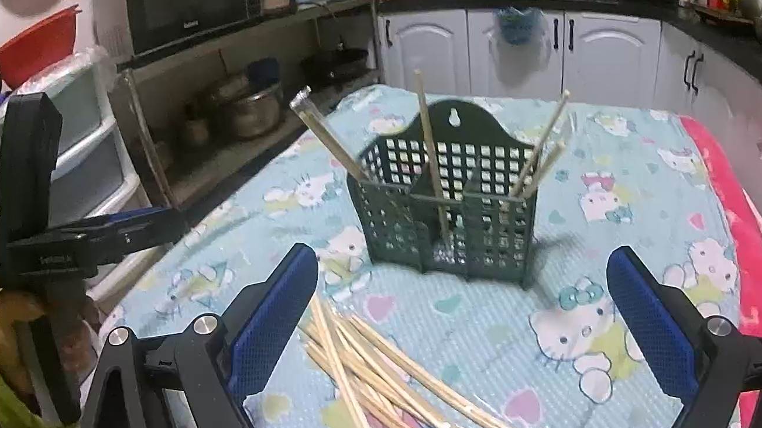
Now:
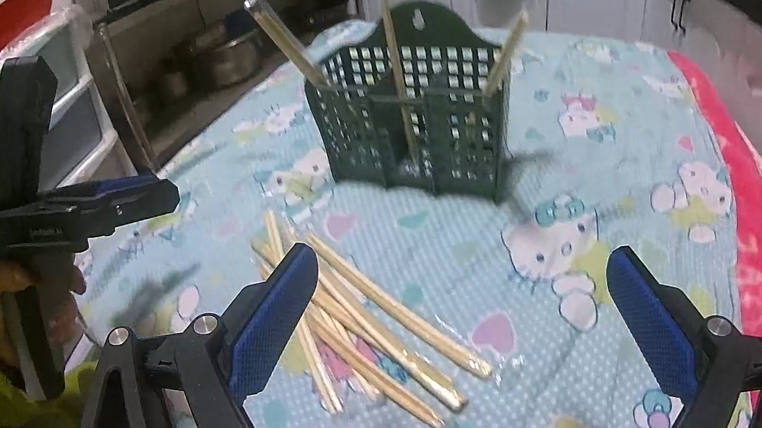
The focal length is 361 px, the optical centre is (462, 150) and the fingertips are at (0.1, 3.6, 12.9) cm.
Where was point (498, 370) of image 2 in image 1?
out of view
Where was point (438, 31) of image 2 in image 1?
[473, 129]
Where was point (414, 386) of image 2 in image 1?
out of view
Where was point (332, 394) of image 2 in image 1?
out of view
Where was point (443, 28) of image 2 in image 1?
[477, 127]
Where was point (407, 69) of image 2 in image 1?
[442, 162]
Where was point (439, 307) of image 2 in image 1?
[475, 384]
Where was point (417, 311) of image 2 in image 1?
[455, 388]
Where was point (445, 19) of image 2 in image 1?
[479, 118]
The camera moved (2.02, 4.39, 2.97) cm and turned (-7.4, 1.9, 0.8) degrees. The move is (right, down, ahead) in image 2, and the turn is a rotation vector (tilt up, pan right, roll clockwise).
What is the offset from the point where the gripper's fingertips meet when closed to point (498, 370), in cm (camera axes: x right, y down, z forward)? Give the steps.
In image 1: out of view, so can't triangulate
Depth ≈ 19.4 cm
Right of the camera ≈ 2.3 cm
Down from the camera ≈ 13.8 cm
Offset = (right, down, depth) − fingertips = (2.3, 13.8, 19.4) − (0.1, 3.6, 12.9) = (2.2, 10.2, 6.5) cm
Would the fingertips close on that exact spot? no
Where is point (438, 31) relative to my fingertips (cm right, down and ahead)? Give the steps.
In image 1: (473, 129)
Lens distortion: too large to triangulate
Depth ≈ 31.9 cm
Right of the camera ≈ -2.2 cm
Down from the camera ≈ -11.0 cm
Offset = (right, down, depth) − fingertips = (-2.2, -11.0, 31.9) − (0.1, 3.6, 12.9) = (-2.3, -14.6, 19.0) cm
Would the fingertips close on that exact spot? no
